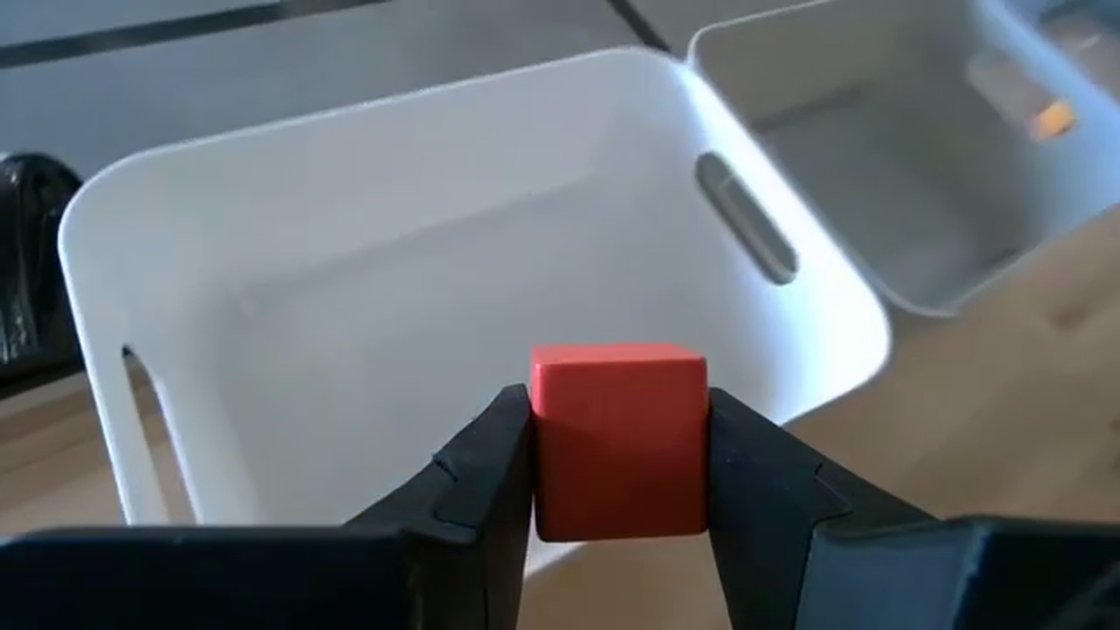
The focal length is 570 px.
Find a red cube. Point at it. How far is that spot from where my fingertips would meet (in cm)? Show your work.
Where the fingertips would meet: pixel (616, 419), depth ≈ 11.0 cm
Red cube: pixel (620, 436), depth ≈ 9.3 cm
Forward = object depth − fingertip depth = 9.3 − 11.0 = -1.7 cm
Right of the fingertips ≈ -0.1 cm
Down from the fingertips ≈ 0.0 cm
Straight-line distance = √(forward² + right² + down²) = √((-1.7)² + (-0.1)² + 0.0²) = 1.7 cm
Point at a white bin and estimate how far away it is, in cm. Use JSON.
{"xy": [438, 263], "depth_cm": 23.4}
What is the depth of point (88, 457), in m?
0.180
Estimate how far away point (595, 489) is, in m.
0.093
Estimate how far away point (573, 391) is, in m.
0.093
